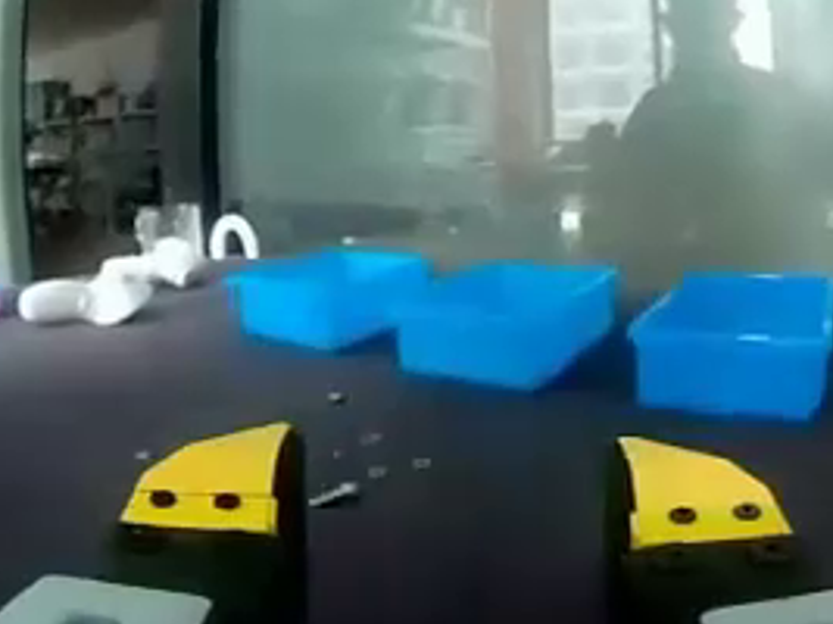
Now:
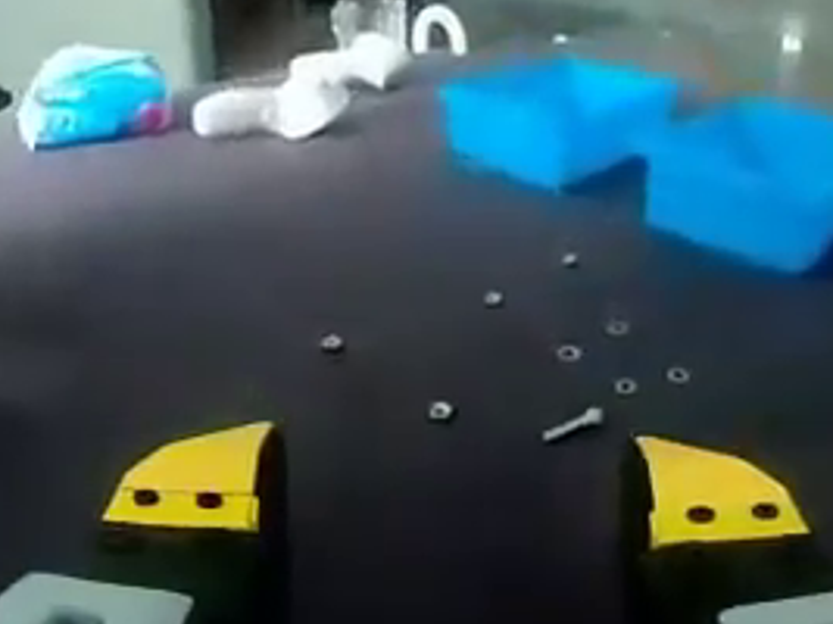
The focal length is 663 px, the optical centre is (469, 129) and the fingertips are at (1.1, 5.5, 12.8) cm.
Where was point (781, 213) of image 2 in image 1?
[519, 343]
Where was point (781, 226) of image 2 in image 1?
[519, 353]
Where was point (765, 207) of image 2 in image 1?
[504, 340]
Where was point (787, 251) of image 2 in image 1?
[525, 373]
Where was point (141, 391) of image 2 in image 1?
[2, 513]
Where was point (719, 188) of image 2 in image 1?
[462, 330]
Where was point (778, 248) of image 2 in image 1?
[516, 371]
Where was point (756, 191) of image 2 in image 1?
[496, 328]
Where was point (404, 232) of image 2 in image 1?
[197, 385]
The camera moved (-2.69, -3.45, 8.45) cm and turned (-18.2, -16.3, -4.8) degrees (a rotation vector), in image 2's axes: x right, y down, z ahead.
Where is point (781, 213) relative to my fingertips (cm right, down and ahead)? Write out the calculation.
Same point in image 1: (519, 343)
Lens distortion: too large to triangulate
Estimated depth ≈ 31.8 cm
Right of the camera ≈ 16.4 cm
Down from the camera ≈ 4.4 cm
Offset = (right, down, depth) - fingertips = (16.4, 4.4, 31.8) - (1.1, 5.5, 12.8) = (15.3, -1.1, 19.0) cm
Would closing now pinch that exact spot? no
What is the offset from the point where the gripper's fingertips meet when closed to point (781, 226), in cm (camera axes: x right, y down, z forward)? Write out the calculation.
Same point in image 1: (519, 353)
Lens distortion: too large to triangulate
Estimated depth ≈ 31.9 cm
Right of the camera ≈ 16.4 cm
Down from the camera ≈ 5.1 cm
Offset = (right, down, depth) - fingertips = (16.4, 5.1, 31.9) - (1.1, 5.5, 12.8) = (15.3, -0.4, 19.1) cm
Would closing now pinch that exact spot? no
